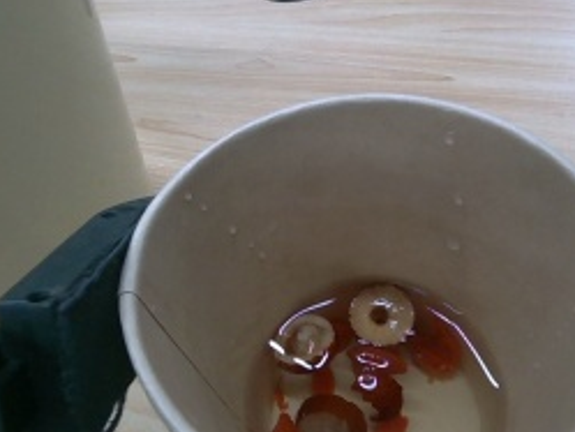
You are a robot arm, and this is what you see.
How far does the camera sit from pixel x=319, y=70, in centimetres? About 25.6cm
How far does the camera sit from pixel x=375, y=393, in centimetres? About 11.2cm
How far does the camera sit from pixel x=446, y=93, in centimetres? About 22.9cm
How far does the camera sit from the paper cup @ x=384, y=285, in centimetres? About 13.8cm
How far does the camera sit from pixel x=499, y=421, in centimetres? About 10.2cm
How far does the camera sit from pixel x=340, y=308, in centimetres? About 13.8cm
